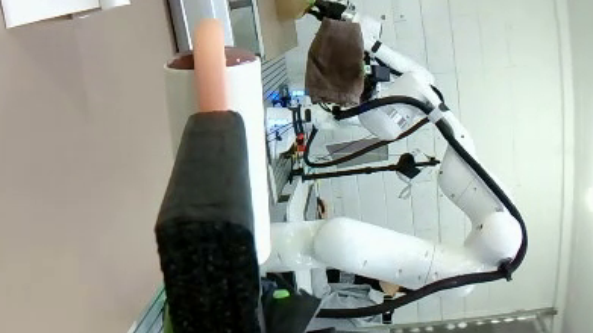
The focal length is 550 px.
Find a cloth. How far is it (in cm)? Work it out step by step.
Location: (334, 65)
Edges: (334, 20), (334, 103)
Span in the image = 103 - 20 = 83 px
Actual span ≈ 16.0 cm
Distance = focal length · actual span / span in the image = 550 · 16.0 / 83 = 106.0 cm
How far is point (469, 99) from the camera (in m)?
3.731
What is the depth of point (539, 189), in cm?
377.0
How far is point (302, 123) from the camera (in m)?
2.362
